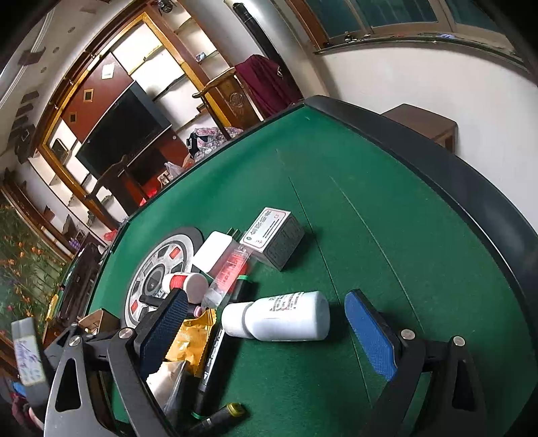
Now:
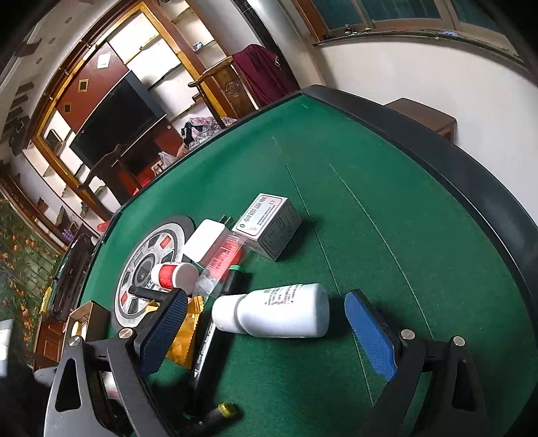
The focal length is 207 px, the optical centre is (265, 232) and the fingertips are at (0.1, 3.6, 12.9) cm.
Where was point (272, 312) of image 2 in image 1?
[276, 318]
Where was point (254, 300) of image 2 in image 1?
[260, 307]
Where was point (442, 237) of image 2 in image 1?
[436, 245]
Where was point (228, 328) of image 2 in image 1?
[236, 333]
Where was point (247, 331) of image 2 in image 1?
[255, 335]
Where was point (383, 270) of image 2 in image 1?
[381, 278]
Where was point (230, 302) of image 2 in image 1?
[238, 309]
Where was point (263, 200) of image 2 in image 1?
[268, 214]
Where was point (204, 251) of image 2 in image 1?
[213, 262]
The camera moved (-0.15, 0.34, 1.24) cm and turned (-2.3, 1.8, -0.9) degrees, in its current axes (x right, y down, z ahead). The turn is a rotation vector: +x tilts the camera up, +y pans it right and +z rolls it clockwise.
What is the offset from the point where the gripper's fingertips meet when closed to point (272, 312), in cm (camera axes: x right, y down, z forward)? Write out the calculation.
Match in image 1: (276, 318)
Lens distortion: small
Without the rotation = (276, 318) rotated by (2.3, -1.8, 0.9) degrees = (268, 308)
Parallax in x = 268 − 272 = -4 px, too small to triangulate
Depth by eye ≈ 11.8 cm
Right of the camera ≈ 0.4 cm
Down from the camera ≈ 4.9 cm
Offset = (right, down, depth) − fingertips = (0.4, 4.9, 11.8) − (0.1, 3.6, 12.9) = (0.3, 1.3, -1.1) cm
Would closing now pinch that exact spot? yes
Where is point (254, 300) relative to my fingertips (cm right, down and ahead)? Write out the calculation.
Match in image 1: (260, 307)
Lens distortion: small
Without the rotation = (260, 307) rotated by (2.3, -1.8, 0.9) degrees = (252, 298)
Parallax in x = 252 − 254 = -2 px, too small to triangulate
Depth by eye ≈ 13.0 cm
Right of the camera ≈ -0.7 cm
Down from the camera ≈ 4.5 cm
Offset = (right, down, depth) − fingertips = (-0.7, 4.5, 13.0) − (0.1, 3.6, 12.9) = (-0.8, 0.9, 0.1) cm
Would closing now pinch that exact spot? yes
